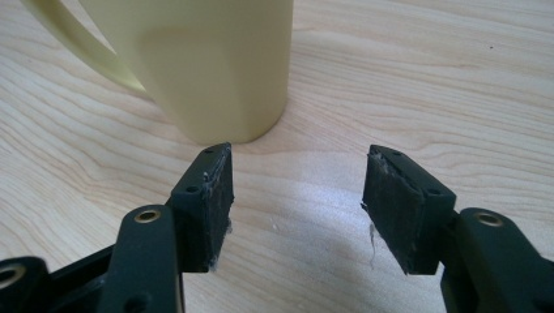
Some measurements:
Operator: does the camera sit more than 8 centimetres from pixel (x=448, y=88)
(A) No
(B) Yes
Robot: B
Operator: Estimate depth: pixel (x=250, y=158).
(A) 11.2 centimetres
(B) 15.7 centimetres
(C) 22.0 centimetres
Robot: B
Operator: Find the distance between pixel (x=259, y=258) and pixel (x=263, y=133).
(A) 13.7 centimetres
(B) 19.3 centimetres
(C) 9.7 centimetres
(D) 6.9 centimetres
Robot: D
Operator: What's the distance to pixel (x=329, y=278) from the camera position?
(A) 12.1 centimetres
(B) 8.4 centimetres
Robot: A
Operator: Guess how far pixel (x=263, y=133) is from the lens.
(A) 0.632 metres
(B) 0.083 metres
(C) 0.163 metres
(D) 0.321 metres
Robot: C
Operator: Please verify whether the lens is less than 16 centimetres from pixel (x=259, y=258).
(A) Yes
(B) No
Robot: A
